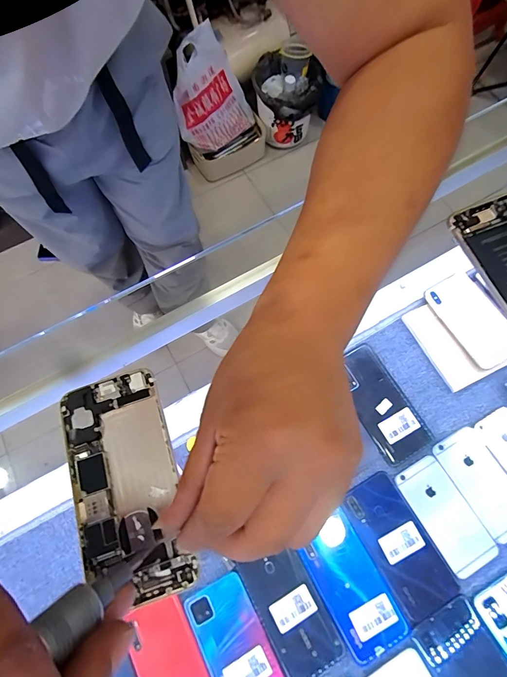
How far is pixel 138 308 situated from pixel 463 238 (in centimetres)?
103.6

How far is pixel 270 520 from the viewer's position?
164 mm

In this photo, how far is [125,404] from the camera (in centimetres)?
24.6

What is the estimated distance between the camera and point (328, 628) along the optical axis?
421 mm

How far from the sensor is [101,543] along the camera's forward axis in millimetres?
216

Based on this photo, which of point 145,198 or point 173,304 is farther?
point 173,304

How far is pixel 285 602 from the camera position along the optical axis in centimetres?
42.8

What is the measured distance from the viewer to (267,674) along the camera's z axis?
40.6 cm

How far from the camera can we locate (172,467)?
0.229 metres

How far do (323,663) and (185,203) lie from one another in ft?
2.581

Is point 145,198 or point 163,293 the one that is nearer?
point 145,198

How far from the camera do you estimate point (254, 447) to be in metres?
0.148

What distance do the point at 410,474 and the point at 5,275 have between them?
1443mm

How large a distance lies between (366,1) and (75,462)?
342mm

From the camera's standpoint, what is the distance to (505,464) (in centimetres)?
47.1

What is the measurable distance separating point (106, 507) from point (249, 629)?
0.323m

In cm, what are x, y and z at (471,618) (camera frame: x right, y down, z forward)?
(25.7, 32.9, 42.0)

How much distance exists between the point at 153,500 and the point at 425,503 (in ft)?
1.261

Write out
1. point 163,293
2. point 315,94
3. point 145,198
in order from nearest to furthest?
point 145,198, point 163,293, point 315,94

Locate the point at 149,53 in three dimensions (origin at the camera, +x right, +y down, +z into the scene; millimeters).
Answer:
(-148, -404, 507)

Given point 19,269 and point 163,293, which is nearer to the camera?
point 163,293

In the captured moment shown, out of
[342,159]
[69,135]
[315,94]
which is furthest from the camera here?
[315,94]

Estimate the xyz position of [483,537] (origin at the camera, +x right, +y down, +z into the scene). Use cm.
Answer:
(28.8, 24.9, 44.6)
